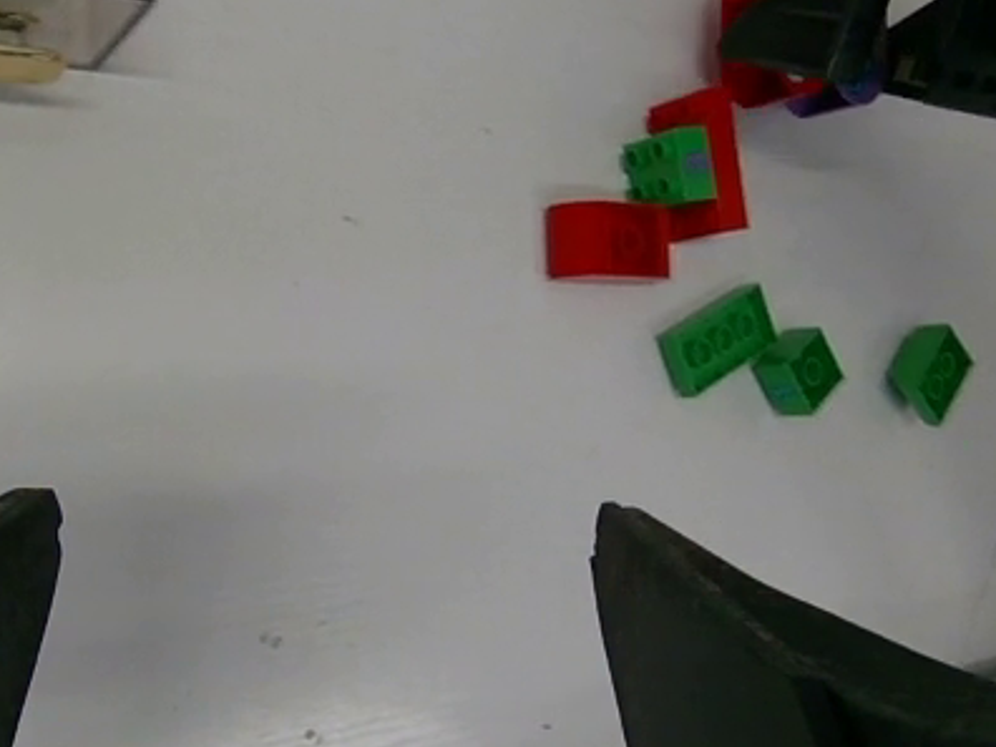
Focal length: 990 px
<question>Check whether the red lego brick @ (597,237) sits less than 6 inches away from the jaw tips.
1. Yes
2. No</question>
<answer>2</answer>
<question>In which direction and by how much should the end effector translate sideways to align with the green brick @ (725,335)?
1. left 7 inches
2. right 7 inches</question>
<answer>2</answer>
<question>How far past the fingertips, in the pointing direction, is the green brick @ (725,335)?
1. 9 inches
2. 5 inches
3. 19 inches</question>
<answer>1</answer>
